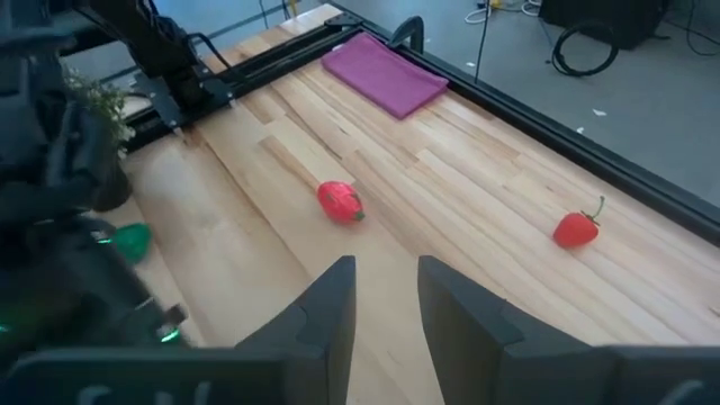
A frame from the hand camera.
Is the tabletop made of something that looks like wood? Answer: Yes, the tabletop has a light wood-grain look.
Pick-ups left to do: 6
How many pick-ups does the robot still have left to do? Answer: The robot still has 6 pick-ups left to do.
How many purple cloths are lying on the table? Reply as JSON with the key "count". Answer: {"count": 1}
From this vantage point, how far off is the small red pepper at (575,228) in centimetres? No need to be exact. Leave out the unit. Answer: 42
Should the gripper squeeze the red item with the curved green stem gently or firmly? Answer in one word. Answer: Gently
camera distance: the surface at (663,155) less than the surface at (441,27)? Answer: Yes
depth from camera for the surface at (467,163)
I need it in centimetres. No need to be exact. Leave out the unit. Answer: 53
